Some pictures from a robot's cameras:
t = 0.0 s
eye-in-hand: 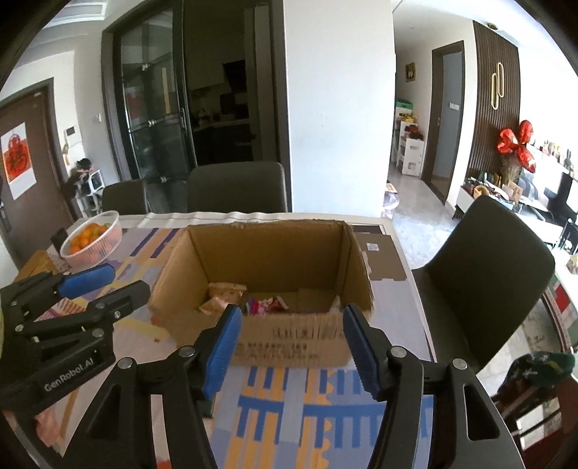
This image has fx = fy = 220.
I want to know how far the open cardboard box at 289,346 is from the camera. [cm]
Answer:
22.7 centimeters.
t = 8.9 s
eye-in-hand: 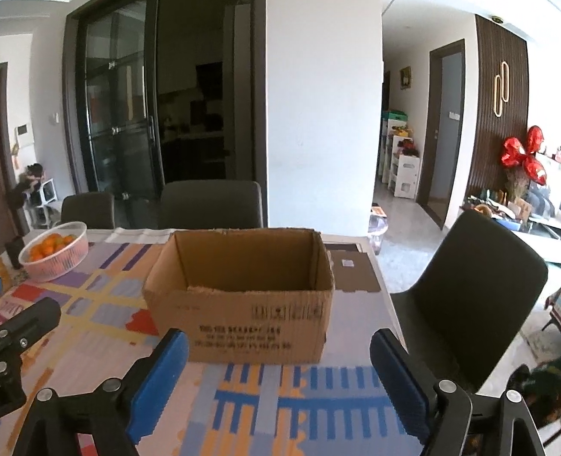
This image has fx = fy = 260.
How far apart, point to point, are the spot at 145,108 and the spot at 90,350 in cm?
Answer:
158.4 centimeters.
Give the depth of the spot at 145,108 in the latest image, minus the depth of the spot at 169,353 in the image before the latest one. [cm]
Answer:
114.0 centimeters.
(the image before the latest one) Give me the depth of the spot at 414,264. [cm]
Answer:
149.9 centimeters.
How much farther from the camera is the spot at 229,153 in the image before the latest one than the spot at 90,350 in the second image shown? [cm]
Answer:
277.1 centimeters.
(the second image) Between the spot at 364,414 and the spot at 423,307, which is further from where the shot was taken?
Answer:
The spot at 423,307.
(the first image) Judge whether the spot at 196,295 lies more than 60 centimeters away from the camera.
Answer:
No.
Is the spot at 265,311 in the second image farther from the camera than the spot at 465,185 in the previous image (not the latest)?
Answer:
No.
